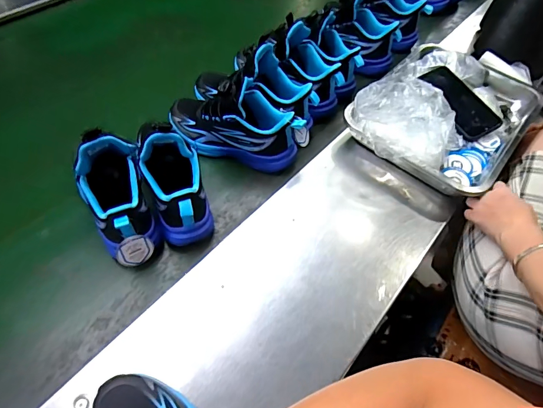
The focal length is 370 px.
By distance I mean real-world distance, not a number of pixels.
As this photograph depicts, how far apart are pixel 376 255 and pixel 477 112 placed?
355mm

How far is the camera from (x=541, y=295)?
0.394m

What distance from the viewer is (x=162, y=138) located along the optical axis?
1.647 feet

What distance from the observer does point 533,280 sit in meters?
0.414

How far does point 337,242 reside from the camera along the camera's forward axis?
0.557 meters

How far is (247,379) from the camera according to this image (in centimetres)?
44.6

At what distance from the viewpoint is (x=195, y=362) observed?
452 mm

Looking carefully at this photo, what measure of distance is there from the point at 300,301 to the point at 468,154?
0.400m

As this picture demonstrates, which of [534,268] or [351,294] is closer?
[534,268]

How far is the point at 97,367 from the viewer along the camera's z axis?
44.7 centimetres

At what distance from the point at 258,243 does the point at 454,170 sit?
35.4 centimetres

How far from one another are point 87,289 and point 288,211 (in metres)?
0.311

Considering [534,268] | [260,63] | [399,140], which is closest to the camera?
[534,268]

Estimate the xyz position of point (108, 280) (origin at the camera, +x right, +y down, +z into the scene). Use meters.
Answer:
(-0.234, 0.109, 0.535)

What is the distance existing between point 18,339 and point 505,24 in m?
1.059

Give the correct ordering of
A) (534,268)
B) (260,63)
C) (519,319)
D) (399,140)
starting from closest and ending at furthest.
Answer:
(534,268), (519,319), (399,140), (260,63)

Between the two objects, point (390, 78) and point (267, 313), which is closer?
point (267, 313)

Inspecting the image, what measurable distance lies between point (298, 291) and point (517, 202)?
32.5 centimetres

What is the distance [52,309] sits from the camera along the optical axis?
0.505 metres

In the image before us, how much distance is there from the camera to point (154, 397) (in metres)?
0.383

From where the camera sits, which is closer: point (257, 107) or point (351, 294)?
point (351, 294)

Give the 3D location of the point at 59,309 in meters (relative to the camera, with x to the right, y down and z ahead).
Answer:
(-0.287, 0.142, 0.506)

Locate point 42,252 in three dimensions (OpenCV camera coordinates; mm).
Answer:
(-342, 72, 557)
